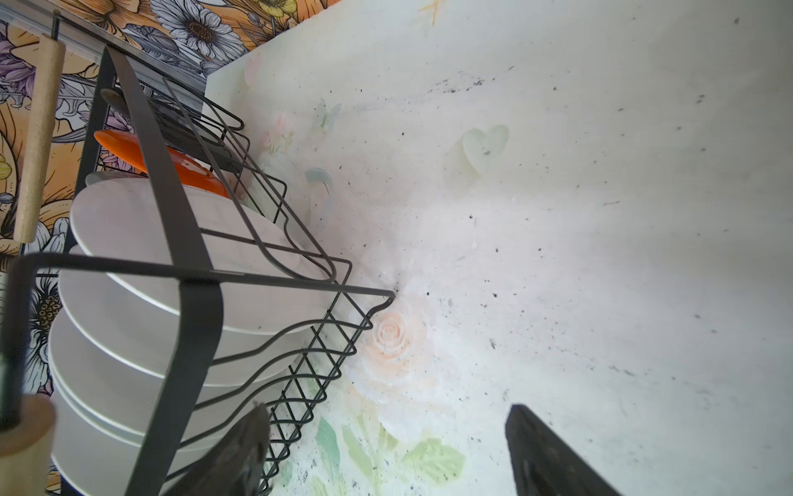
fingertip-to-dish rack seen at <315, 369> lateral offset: left by 2.9 inches
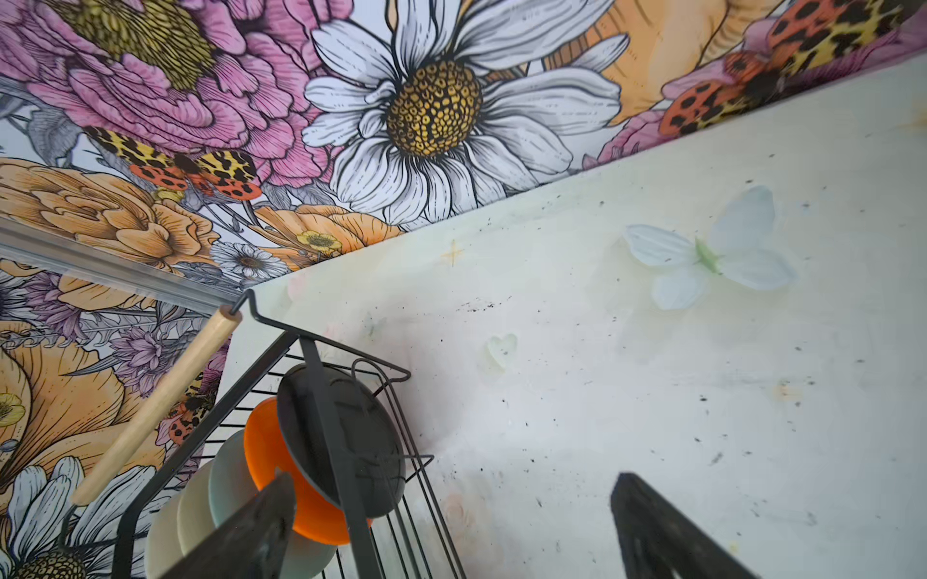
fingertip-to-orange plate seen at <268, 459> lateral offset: left by 5.1 inches
